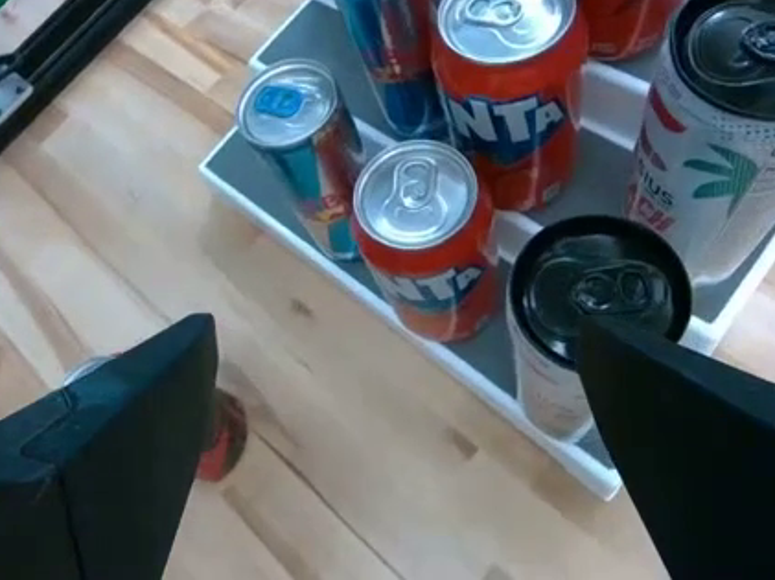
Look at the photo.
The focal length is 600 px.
Query: Please find the distance between the slim black-topped can seen at (597, 293) and the gripper's fingertips.
Result: Estimated at 10.4 centimeters.
